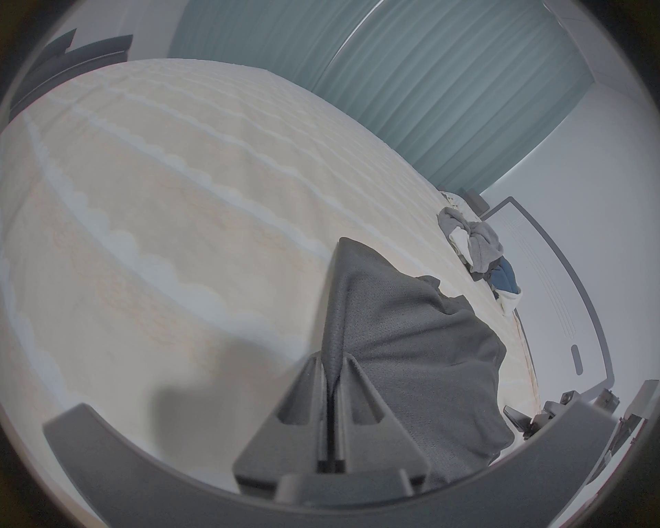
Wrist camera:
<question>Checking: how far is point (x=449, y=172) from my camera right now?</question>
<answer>Roughly 1.308 m.</answer>
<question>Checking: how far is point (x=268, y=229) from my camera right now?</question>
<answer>Its depth is about 0.123 m.</answer>
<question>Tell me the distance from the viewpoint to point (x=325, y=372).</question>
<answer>I'd estimate 0.073 m.</answer>
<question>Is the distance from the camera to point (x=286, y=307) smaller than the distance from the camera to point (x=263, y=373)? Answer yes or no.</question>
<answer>no</answer>
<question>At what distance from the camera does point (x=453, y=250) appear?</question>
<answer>0.401 m.</answer>
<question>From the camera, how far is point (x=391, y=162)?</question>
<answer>Somewhere near 0.593 m.</answer>
